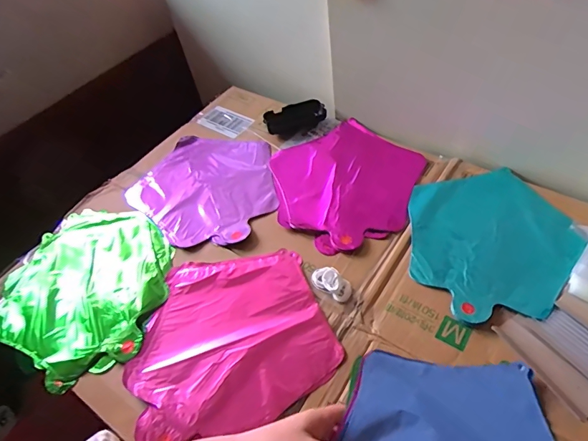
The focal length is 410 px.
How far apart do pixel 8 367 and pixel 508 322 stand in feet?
4.51

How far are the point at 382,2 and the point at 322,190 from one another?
0.903 ft

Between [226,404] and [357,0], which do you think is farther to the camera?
[357,0]

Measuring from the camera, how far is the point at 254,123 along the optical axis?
78.4 cm

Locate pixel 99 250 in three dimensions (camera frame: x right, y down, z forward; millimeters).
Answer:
(-292, 46, 627)

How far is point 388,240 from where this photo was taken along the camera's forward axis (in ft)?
1.89

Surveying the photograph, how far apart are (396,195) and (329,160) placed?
5.32 inches

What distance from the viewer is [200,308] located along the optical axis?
0.54 meters

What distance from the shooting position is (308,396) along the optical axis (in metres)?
0.46

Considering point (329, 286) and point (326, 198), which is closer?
point (329, 286)

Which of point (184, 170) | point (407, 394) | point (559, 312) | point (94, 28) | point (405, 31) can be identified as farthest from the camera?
point (94, 28)

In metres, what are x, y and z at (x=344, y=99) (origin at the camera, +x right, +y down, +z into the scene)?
(0.091, -0.216, 0.734)

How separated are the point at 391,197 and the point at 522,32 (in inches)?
10.92

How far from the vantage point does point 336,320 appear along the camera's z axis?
50.8 centimetres

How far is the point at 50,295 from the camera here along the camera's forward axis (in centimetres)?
59.1

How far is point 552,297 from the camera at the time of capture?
0.49 m

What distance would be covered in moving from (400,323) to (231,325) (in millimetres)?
208

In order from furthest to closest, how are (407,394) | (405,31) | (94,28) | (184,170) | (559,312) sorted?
(94,28), (184,170), (405,31), (559,312), (407,394)

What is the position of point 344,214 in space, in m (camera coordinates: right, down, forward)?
(0.074, -0.009, 0.606)

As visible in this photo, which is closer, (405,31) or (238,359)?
(238,359)

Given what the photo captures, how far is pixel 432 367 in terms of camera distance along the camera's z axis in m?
0.45

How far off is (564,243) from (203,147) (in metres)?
0.59

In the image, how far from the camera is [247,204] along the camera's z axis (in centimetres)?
64.5
